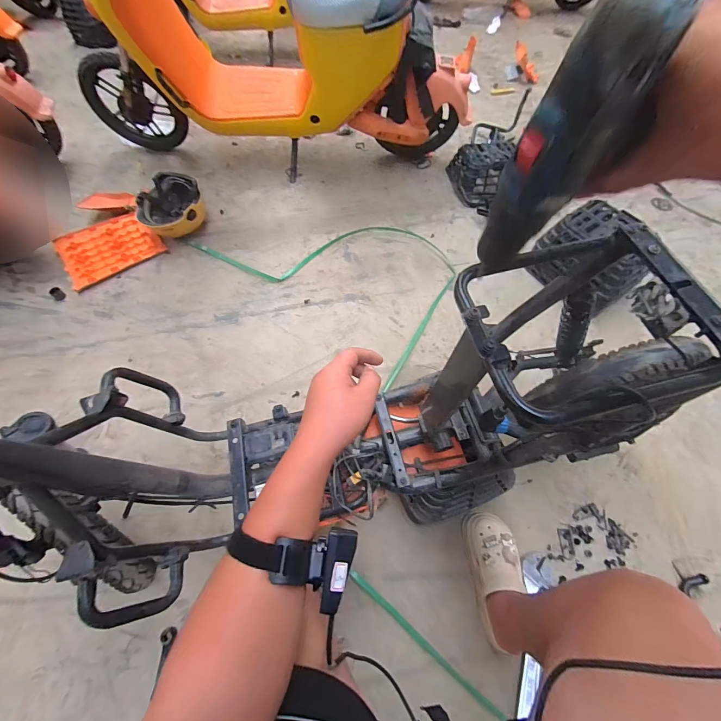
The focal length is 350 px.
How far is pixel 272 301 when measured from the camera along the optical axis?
3.920ft

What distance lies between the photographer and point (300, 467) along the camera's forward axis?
337mm

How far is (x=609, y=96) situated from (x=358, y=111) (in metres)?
1.44

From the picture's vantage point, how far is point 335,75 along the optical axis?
1.17 meters

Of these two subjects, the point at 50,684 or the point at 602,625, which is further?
the point at 50,684

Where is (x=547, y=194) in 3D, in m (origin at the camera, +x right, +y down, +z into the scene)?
(0.128, -0.113, 0.237)

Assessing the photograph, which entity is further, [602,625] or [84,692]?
[84,692]

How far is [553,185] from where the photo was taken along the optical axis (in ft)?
0.76

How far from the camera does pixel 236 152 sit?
1627mm

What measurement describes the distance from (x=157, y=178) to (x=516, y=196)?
1.46 meters

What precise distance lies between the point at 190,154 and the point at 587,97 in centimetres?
184.2

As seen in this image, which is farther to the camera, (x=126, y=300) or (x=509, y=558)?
(x=126, y=300)

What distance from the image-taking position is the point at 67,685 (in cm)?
67.7

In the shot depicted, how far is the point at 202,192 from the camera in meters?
1.47

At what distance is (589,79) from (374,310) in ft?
3.29

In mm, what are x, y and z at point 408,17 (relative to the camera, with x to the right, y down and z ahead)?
(145, -1032, 1038)

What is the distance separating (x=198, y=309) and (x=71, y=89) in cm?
148.0

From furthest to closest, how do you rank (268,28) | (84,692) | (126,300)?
(268,28) > (126,300) > (84,692)

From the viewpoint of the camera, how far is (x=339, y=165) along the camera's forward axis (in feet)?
5.12

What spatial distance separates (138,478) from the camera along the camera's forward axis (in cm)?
49.8

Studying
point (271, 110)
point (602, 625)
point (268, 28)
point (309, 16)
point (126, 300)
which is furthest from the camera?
point (268, 28)

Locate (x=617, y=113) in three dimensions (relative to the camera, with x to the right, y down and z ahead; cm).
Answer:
(14.4, -13.8, 19.3)

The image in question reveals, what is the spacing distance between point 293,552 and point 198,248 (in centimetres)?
127.3
